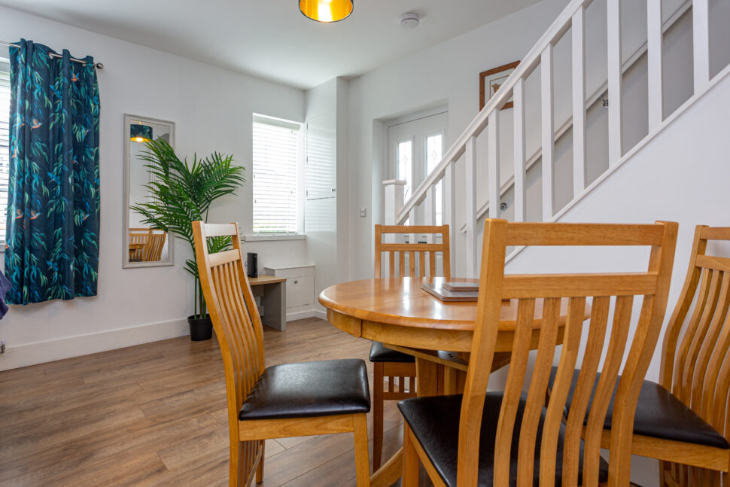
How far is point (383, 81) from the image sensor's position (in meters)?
4.03

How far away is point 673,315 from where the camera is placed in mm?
1314

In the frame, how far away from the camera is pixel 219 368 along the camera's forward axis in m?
2.83

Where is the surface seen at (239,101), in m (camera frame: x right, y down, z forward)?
(-1.35, -1.54, 4.15)

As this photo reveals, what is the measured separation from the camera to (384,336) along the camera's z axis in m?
1.07

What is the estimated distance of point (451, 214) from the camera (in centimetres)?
227

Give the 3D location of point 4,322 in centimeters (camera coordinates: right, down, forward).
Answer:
(-270, 59, 288)

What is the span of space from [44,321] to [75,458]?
184 cm

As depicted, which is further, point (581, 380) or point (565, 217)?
point (565, 217)

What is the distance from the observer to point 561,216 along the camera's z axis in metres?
1.75

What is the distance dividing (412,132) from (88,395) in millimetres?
3418

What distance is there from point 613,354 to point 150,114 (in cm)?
398

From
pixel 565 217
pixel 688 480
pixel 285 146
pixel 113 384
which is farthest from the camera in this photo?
pixel 285 146

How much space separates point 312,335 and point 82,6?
3.22 m

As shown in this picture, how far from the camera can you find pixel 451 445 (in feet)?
2.99

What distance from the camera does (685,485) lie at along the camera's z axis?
4.06 ft

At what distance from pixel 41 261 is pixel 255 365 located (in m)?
2.56

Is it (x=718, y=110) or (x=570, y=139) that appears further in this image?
(x=570, y=139)

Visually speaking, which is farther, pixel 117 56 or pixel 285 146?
pixel 285 146

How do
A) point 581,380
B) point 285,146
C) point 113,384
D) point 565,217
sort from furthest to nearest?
point 285,146
point 113,384
point 565,217
point 581,380

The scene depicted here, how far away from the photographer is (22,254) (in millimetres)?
2854

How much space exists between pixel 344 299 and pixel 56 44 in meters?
3.47

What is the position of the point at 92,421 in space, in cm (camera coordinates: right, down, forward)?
(-146, 95, 207)
